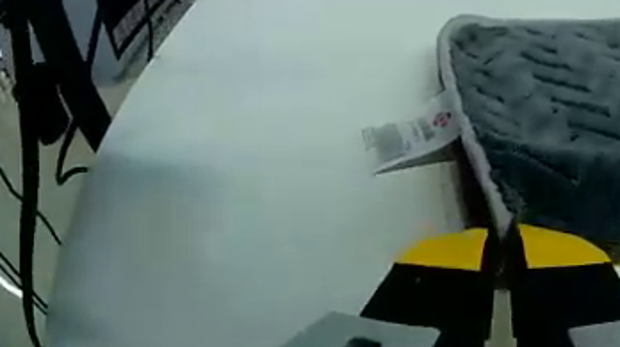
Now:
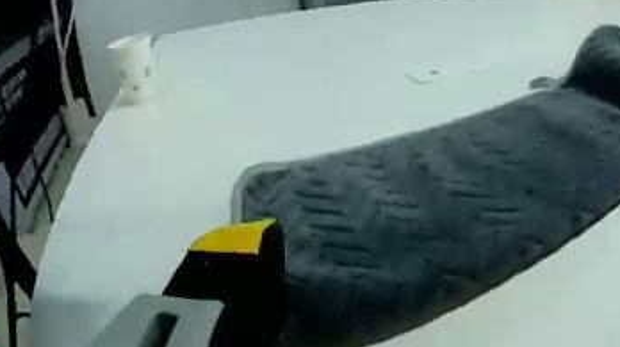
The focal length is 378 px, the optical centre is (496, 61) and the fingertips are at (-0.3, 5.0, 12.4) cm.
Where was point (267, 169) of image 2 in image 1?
[478, 22]
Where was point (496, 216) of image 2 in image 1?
out of view
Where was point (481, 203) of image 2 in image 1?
out of view
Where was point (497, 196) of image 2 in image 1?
out of view
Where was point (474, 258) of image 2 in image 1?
out of view
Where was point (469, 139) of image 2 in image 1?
out of view
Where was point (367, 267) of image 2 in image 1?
out of view
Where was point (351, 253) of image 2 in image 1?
[610, 140]
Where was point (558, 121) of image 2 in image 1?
out of view
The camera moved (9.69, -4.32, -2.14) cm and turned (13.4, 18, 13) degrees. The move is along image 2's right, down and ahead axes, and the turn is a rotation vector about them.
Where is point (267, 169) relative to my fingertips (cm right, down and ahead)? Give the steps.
Match in image 1: (478, 22)
Lens distortion: too large to triangulate
Estimated depth ≈ 25.0 cm
Right of the camera ≈ -18.1 cm
Down from the camera ≈ 8.5 cm
Offset = (right, down, depth) − fingertips = (-18.1, 8.5, 25.0) − (-0.3, 5.0, 12.4) = (-17.8, 3.5, 12.6) cm
Between the fingers? no
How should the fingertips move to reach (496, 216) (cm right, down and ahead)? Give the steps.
Match in image 1: out of view, so can't triangulate
Estimated depth ≈ 23.2 cm
Right of the camera ≈ 0.0 cm
Down from the camera ≈ 10.1 cm
Offset = (right, down, depth) − fingertips = (0.0, 10.1, 23.2) − (-0.3, 5.0, 12.4) = (0.3, 5.1, 10.8) cm
Between the fingers? no
